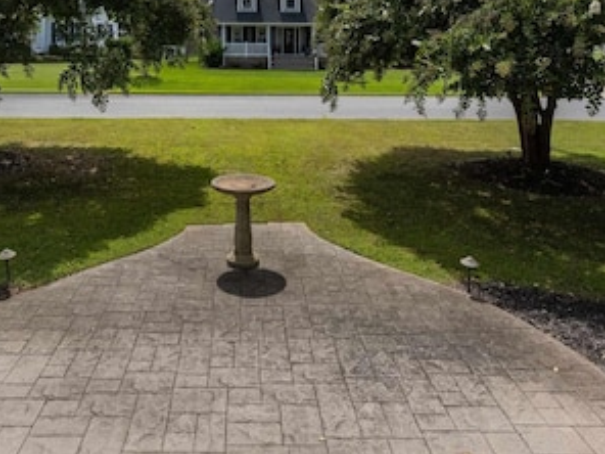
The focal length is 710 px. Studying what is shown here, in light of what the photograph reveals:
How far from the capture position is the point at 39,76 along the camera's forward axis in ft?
93.0

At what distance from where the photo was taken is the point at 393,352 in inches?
183

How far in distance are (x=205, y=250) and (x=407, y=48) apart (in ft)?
12.4

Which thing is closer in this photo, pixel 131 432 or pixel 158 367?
pixel 131 432

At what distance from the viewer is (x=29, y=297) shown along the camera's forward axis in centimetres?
547

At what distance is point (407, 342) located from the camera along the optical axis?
4851mm

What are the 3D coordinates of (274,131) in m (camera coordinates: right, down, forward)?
(-0.58, -1.92, 14.22)

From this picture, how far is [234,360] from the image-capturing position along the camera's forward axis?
14.5 ft

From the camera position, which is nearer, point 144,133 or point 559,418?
point 559,418

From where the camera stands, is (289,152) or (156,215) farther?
(289,152)

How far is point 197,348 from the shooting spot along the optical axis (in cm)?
460

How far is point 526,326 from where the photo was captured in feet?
17.2

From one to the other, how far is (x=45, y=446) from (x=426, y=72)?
550 cm

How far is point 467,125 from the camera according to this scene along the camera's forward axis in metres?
16.6

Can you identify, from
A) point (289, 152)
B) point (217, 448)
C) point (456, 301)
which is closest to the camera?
point (217, 448)

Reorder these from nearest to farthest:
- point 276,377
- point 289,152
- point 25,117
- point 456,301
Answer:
point 276,377
point 456,301
point 289,152
point 25,117

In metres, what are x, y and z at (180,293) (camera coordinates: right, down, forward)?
(-0.98, 0.52, 5.68)

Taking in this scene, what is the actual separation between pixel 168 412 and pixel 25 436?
710 mm

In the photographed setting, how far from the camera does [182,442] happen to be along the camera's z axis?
3.41m

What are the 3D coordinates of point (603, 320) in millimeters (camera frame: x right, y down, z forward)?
(2236, 682, 5576)

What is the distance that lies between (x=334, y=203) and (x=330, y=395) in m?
5.07

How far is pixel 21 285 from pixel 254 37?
32.4 meters

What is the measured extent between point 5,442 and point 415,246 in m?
4.79
